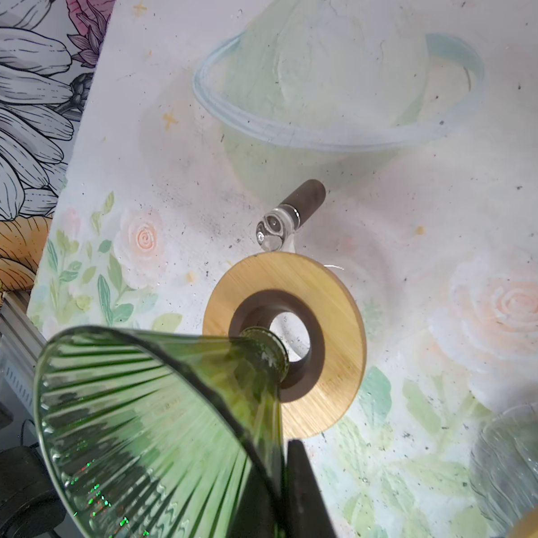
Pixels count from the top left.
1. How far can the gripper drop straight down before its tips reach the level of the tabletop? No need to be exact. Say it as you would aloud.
Eight inches.
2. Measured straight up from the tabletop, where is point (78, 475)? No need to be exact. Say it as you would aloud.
Eight inches.
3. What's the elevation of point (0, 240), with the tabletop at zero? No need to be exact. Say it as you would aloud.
One inch.
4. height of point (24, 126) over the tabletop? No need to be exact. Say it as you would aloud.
One inch.
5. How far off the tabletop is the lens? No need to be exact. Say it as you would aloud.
Eleven inches.
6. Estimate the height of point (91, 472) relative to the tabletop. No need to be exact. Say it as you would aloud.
Eight inches.
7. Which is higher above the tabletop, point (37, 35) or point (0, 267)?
Point (37, 35).
